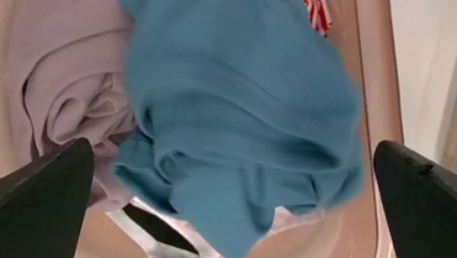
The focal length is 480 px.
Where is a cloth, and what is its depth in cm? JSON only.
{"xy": [246, 100], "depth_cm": 28.9}
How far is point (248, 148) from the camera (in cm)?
29.2
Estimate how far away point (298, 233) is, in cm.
42.0
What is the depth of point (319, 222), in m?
0.420
